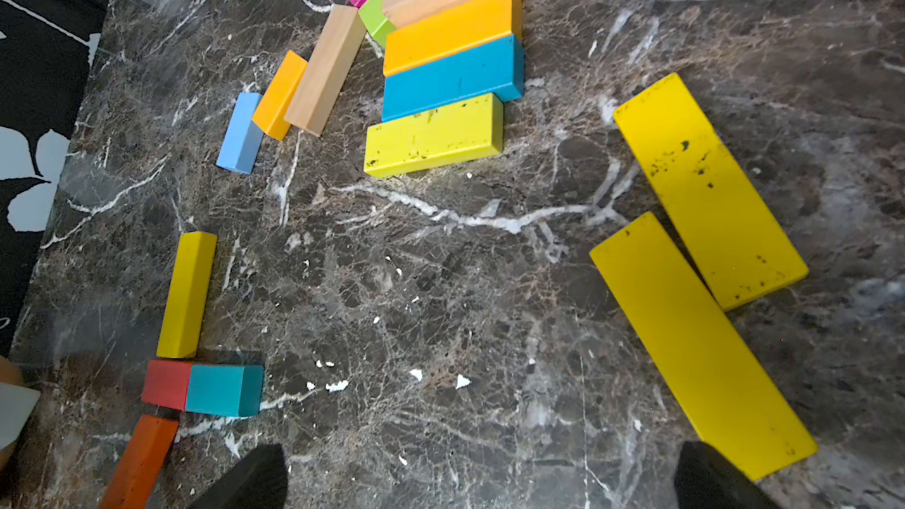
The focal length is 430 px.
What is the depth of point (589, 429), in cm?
18.1
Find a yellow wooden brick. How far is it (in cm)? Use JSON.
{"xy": [487, 20], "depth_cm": 24.1}
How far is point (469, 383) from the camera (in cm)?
21.2
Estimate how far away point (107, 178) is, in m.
0.488
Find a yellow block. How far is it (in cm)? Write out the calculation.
Location: (736, 408)
Edges: (664, 378), (734, 329)
Apparent size = √((734 - 664)² + (378 - 329)²) = 85 px
Real size ≈ 3.0 cm
Depth = focal length · real size / apparent size = 430 · 3.0 / 85 = 15.2 cm
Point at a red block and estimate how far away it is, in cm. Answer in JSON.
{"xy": [166, 387], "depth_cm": 31.2}
